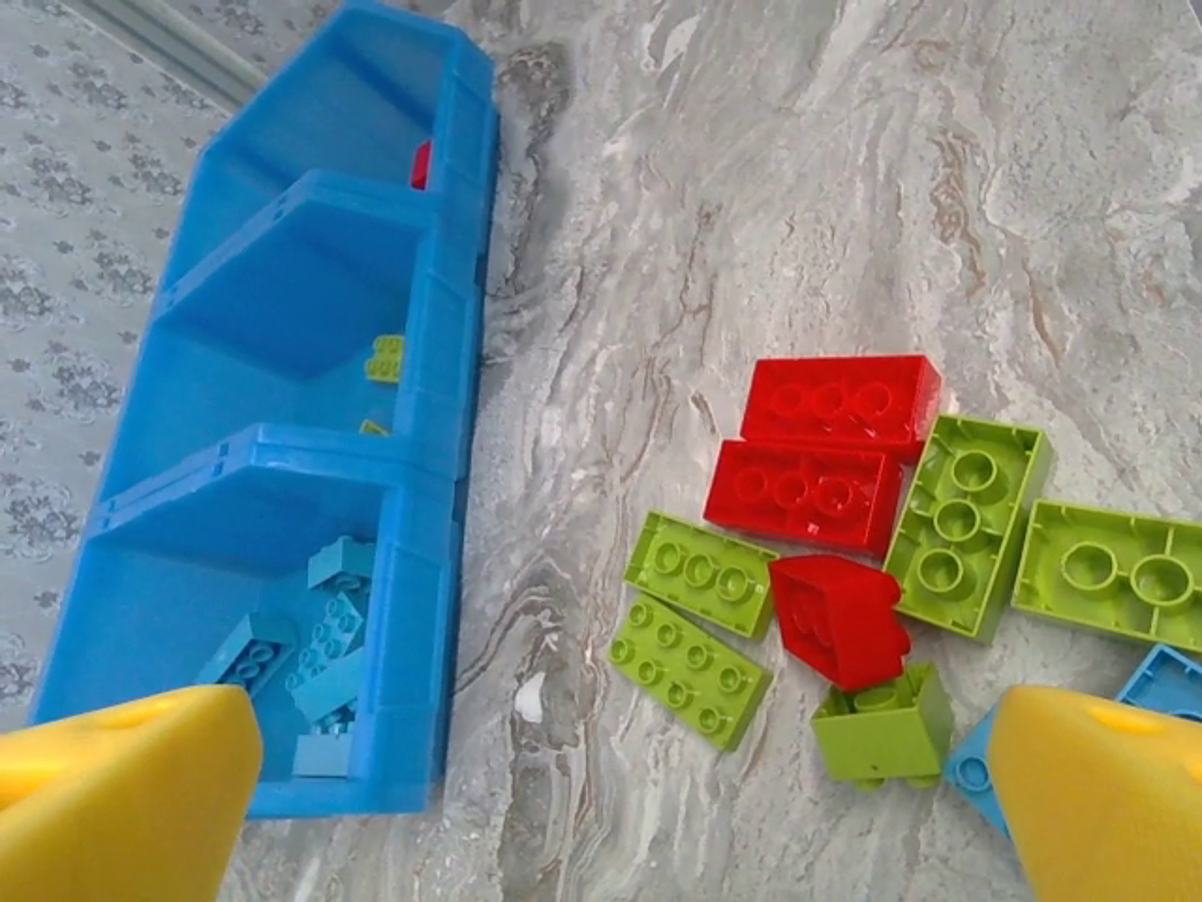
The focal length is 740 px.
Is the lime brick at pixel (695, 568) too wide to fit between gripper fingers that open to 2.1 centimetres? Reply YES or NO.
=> YES
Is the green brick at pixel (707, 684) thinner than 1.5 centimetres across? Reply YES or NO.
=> NO
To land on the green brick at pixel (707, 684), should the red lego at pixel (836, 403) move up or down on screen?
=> Down
